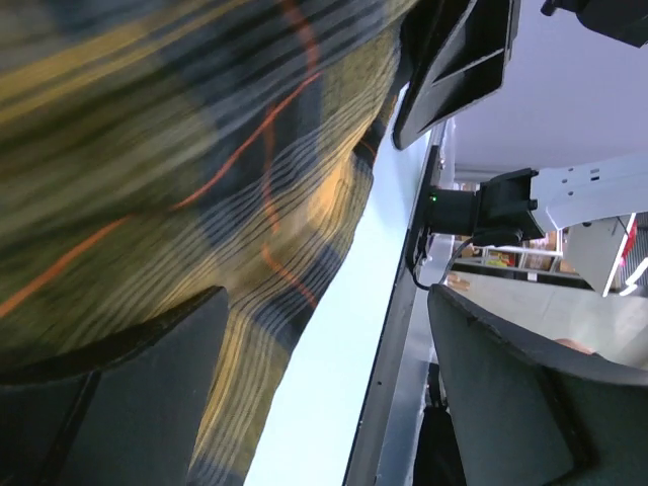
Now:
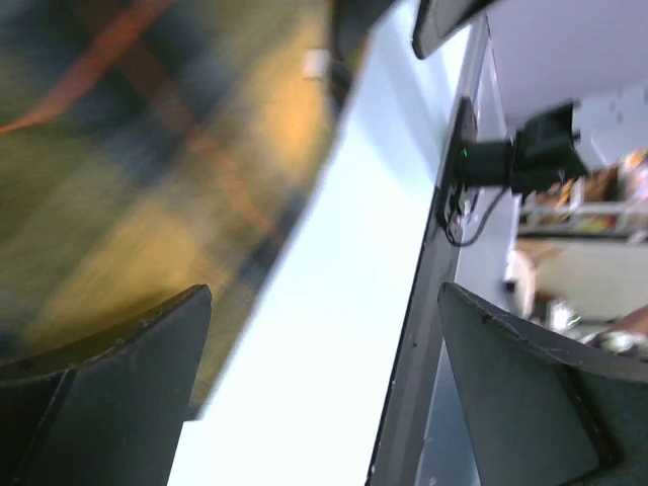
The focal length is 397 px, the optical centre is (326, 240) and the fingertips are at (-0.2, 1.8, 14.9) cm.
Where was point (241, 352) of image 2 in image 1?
[271, 414]
